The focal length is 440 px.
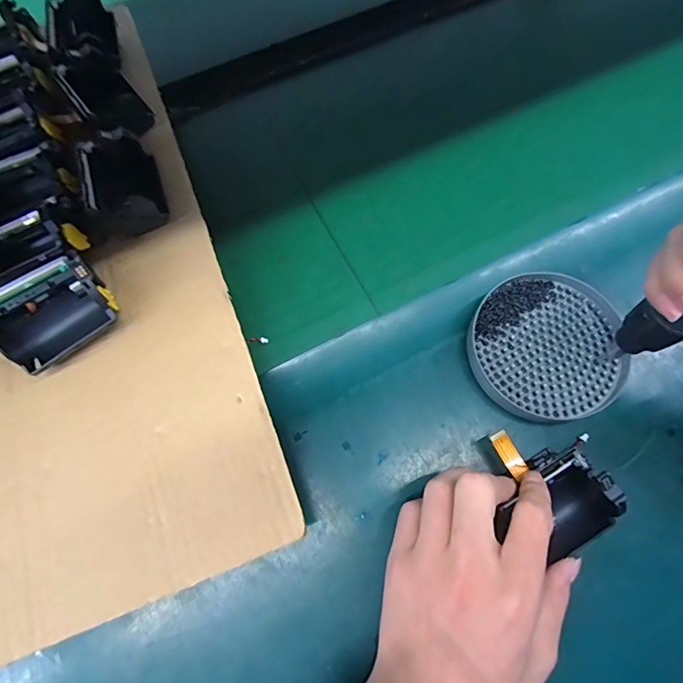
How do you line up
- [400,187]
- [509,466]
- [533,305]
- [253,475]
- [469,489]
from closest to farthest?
[469,489] < [253,475] < [509,466] < [533,305] < [400,187]

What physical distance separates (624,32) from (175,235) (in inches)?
25.31

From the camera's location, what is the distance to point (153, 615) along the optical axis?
0.292 m

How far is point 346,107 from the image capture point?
0.571 meters

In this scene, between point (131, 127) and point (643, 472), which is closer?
point (643, 472)

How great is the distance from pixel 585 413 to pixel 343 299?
20.5 centimetres

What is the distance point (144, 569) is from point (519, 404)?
0.870ft

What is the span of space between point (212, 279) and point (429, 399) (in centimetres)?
18.5

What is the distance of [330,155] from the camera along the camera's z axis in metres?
0.583

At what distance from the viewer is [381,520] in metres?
0.311

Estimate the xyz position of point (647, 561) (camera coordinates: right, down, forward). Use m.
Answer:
(0.214, 0.154, 0.310)

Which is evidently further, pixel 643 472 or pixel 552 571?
pixel 643 472

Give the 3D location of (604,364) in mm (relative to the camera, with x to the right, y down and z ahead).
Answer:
(198, 17, 334)

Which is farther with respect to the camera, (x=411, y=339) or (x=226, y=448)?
(x=411, y=339)

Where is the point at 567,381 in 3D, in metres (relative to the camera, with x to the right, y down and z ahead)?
(0.169, 0.030, 0.331)

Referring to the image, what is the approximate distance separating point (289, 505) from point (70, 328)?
197 millimetres

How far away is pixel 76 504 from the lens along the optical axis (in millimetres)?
263

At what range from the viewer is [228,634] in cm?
29.0

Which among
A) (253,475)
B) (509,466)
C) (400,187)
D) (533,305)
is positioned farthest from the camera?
(400,187)

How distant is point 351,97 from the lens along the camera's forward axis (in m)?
0.568

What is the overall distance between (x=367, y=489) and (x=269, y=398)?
0.324ft

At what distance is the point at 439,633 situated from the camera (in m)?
0.229

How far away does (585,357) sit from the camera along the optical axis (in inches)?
13.22
